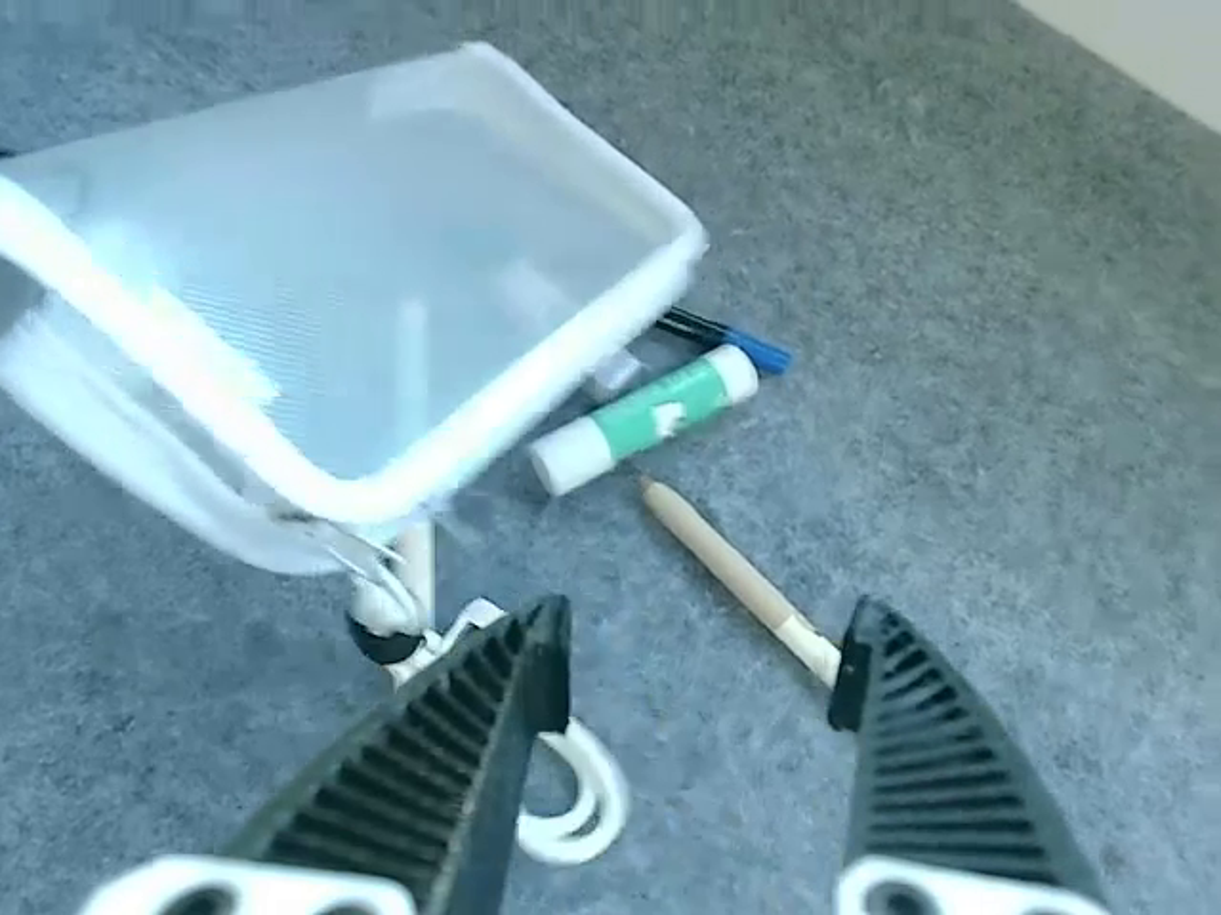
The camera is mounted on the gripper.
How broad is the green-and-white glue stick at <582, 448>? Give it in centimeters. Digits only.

1.9

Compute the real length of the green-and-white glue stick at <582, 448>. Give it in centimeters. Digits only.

8.6

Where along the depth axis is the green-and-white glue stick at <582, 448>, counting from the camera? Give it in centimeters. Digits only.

28.5

